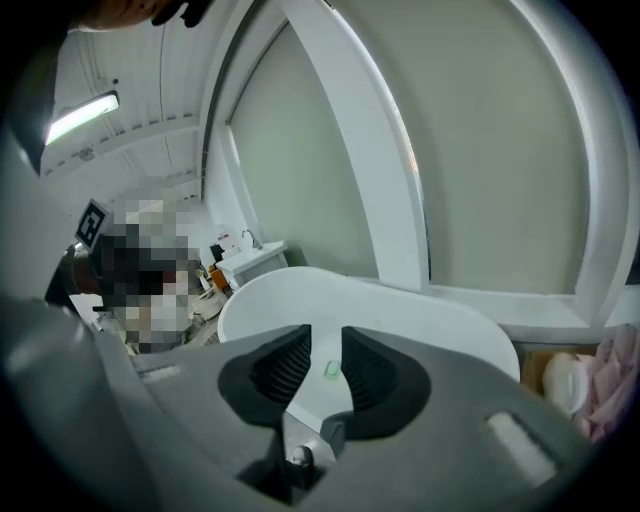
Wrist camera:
So how far away from us is the bathtub at x=400, y=315 in this picture?
Options: 23.2 cm | 33.0 cm | 67.0 cm | 47.0 cm
Answer: 67.0 cm
Say whether point x=277, y=282 sits closer to the lens than point x=202, y=170 does.
Options: No | Yes
Answer: Yes
Tell me the distance between point x=341, y=219 and the bathtub at x=400, y=315.
Options: 154.2 cm | 67.6 cm | 102.1 cm
Answer: 67.6 cm
From the camera, how far is point x=341, y=219?
Options: 50.1 cm | 99.5 cm
Answer: 99.5 cm
Which is farther from the spot the photo was taken from, point x=272, y=125 or point x=383, y=162?
Options: point x=272, y=125 | point x=383, y=162
Answer: point x=272, y=125
Give me the range from the camera to point x=461, y=264.
Options: 114.7 cm | 58.9 cm | 223.5 cm | 435.2 cm
Answer: 58.9 cm
How far from the camera would you say point x=402, y=292 is?
Options: 225.8 cm | 65.8 cm | 99.3 cm | 149.7 cm
Answer: 65.8 cm
